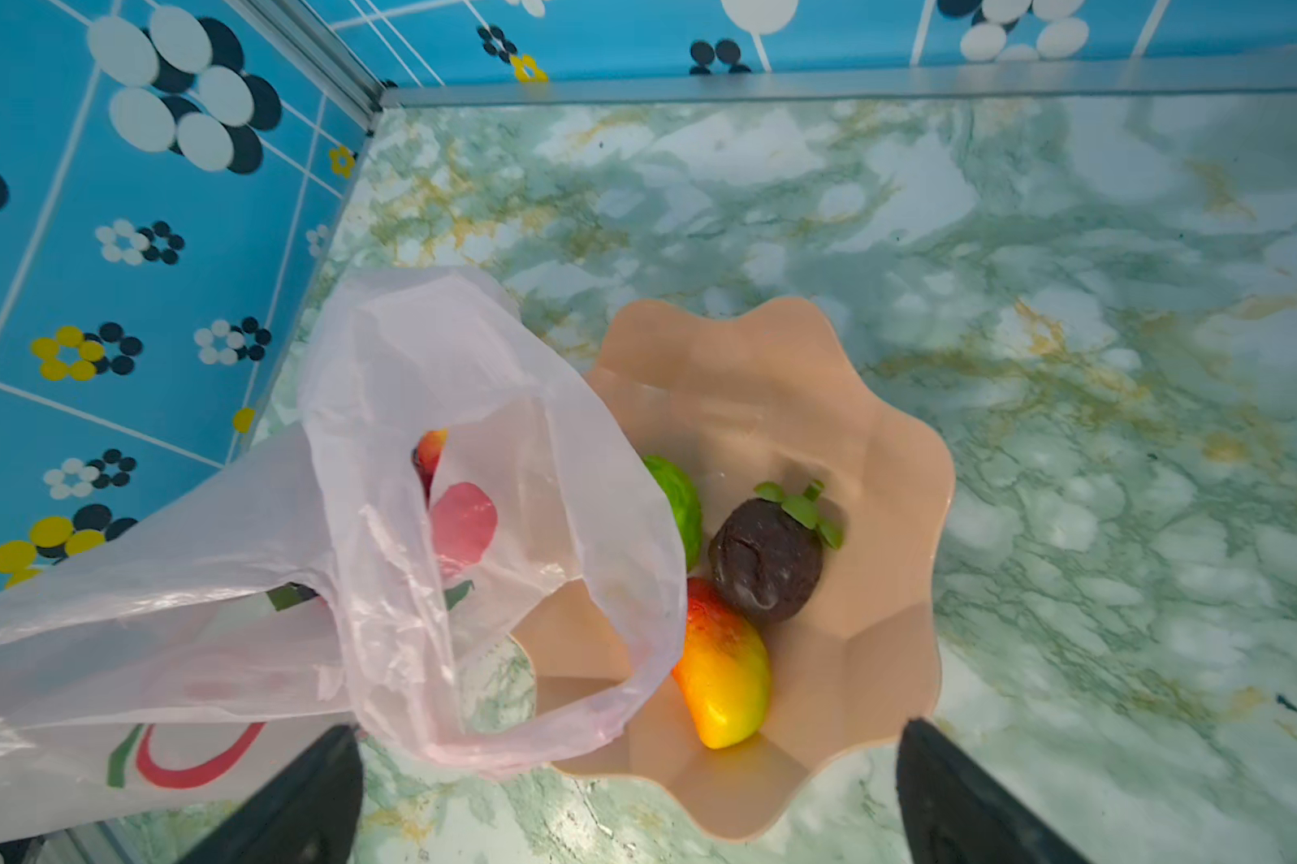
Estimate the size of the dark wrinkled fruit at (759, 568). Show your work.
Physical span ≈ 5.1 cm
Edges: (731, 603), (798, 522)
Span in pixels = √((798 − 731)² + (603 − 522)²) = 105 px
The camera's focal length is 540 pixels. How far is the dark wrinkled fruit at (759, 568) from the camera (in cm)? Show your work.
Depth = focal length × physical span ÷ span in pixels = 540 × 5.1 ÷ 105 = 26.2 cm
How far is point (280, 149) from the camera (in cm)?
58.6
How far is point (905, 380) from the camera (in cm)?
31.2
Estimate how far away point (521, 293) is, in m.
0.446
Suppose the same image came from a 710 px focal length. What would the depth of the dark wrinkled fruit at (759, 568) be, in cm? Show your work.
Depth = focal length × physical span ÷ span in pixels = 710 × 5.1 ÷ 105 = 34.5 cm
